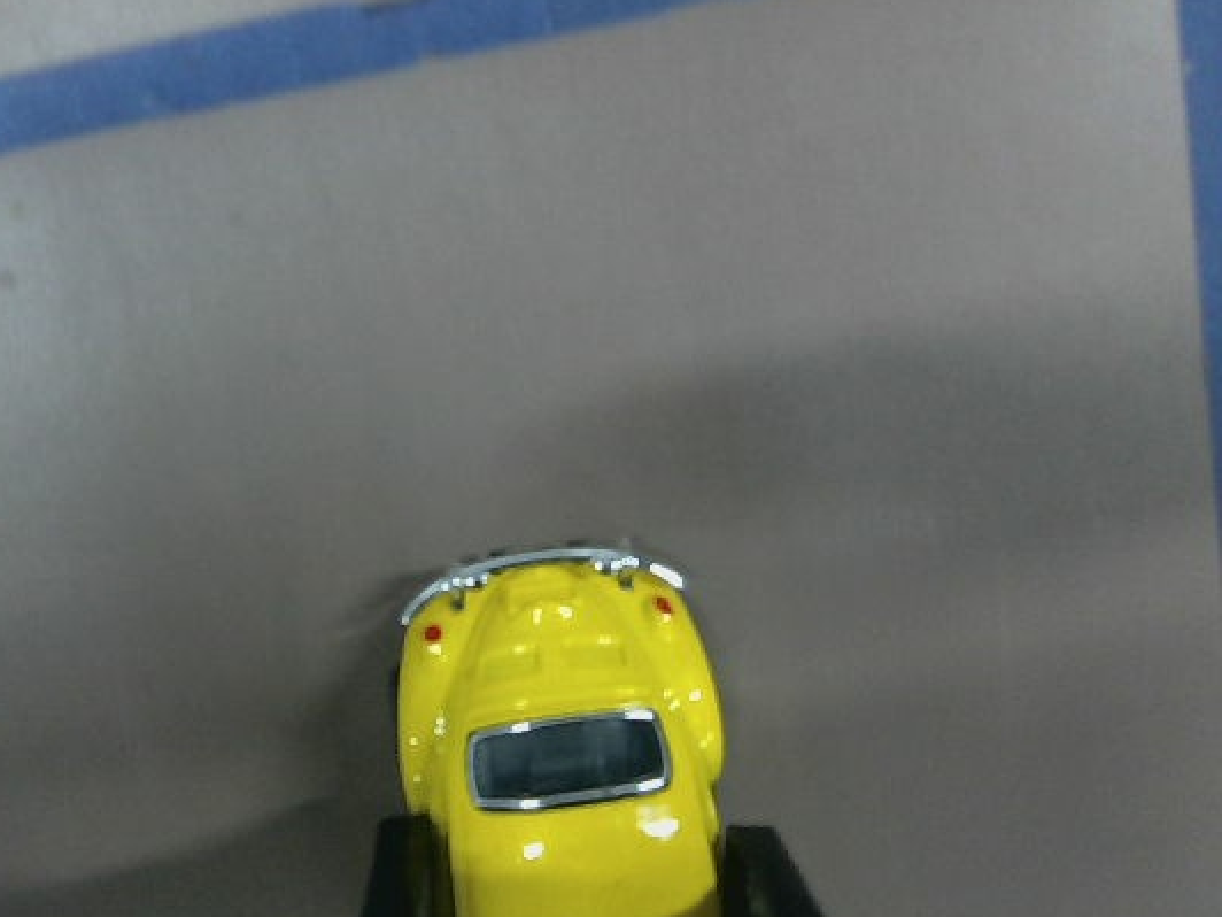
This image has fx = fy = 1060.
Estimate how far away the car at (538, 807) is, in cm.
13.9
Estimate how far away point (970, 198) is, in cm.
15.6
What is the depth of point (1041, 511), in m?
0.164
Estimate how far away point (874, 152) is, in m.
0.155
